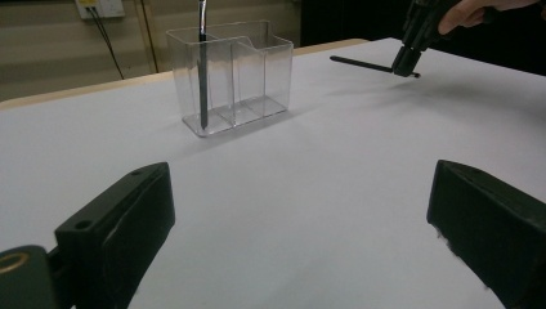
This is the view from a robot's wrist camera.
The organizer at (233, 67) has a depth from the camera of 28.5 cm.
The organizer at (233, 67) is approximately 13.0 cm in width.
